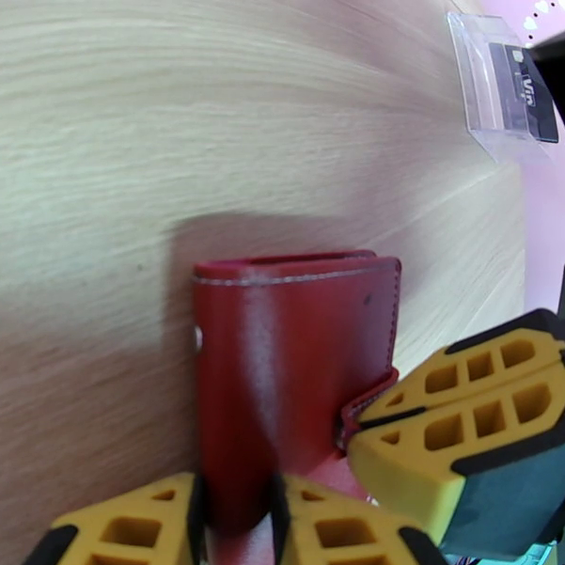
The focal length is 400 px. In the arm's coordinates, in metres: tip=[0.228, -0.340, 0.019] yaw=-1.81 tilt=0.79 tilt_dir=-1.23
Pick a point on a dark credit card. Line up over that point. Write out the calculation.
Dark credit card: at (533, 94)
Going straight down, the gripper lands at: (239, 487)
Offset right in the image ≈ 0.268 m
Offset up in the image ≈ 0.199 m
Image right, in the arm's axes = (cos(yaw), sin(yaw)) = (cos(-1.81), sin(-1.81)) = (-0.237, -0.972)
Image up, in the arm's axes = (-sin(yaw), cos(yaw)) = (0.972, -0.237)
Move = offset right * image right + offset up * image up = 0.268 * (-0.237, -0.972) + 0.199 * (0.972, -0.237) = (0.130, -0.308) m
Target = tip + move = (0.228, -0.340) + (0.130, -0.308) = (0.358, -0.648) m
Length of the move = sqrt(0.130^2 + (-0.308)^2) = 0.334 m
Already lined up (within 0.02 m)? 0.334 >= 0.02, so no
